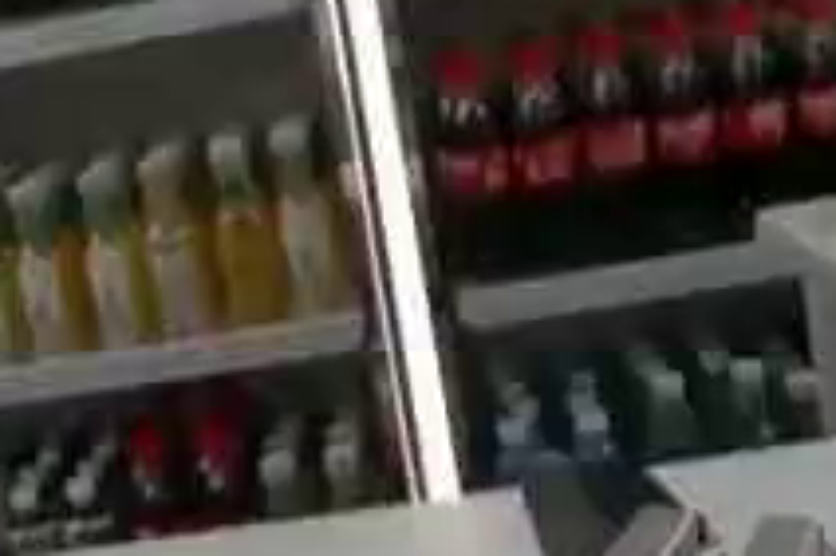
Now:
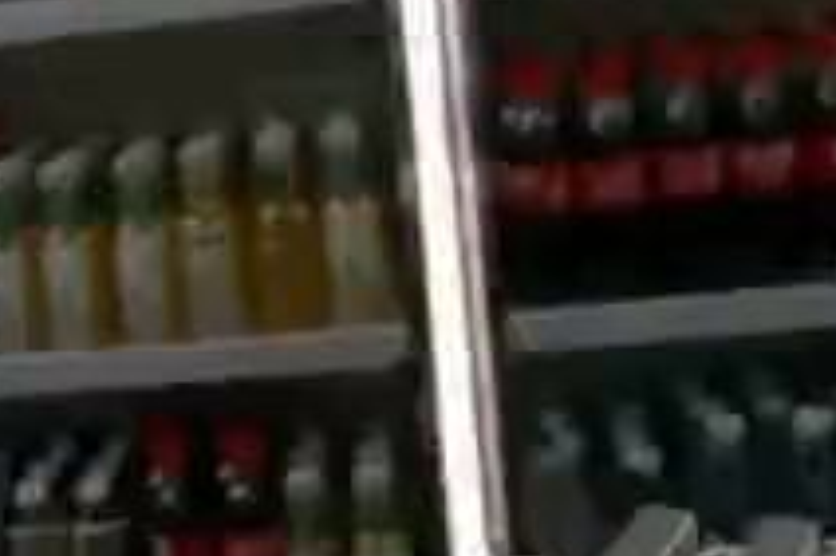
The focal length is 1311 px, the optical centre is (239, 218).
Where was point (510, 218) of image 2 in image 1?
[452, 203]
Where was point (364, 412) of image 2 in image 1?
[331, 396]
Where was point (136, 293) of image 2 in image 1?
[108, 301]
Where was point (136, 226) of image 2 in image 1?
[102, 238]
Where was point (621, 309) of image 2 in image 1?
[558, 281]
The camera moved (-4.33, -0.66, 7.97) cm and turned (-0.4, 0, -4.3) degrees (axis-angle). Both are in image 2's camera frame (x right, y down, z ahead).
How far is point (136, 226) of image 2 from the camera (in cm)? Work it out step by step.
Match in image 1: (102, 238)
Lens distortion: small
Without the rotation = (102, 238) rotated by (0.4, 0, 4.3) degrees = (101, 219)
Shift in x = 101 − 136 = -35 px
Pixels from centre = 101 − 239 = -138 px
Depth = (focal length × move right − pixels from centre × move ahead) ÷ shift = (1311 × (-4.33) − (-138) × 7.97) ÷ (-35) = (-5676.63 − (-1099.86)) ÷ (-35) = -4576.77 ÷ (-35) = 130.8 cm
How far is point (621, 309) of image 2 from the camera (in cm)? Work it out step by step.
Match in image 1: (558, 281)
Lens distortion: small
Without the rotation = (558, 281) rotated by (0.4, 0, 4.3) degrees = (553, 296)
Shift in x = 553 − 621 = -68 px
Pixels from centre = 553 − 239 = 314 px
Depth = (focal length × move right − pixels from centre × move ahead) ÷ shift = (1311 × (-4.33) − 314 × 7.97) ÷ (-68) = (-5676.63 − 2502.58) ÷ (-68) = -8179.21 ÷ (-68) = 120.3 cm
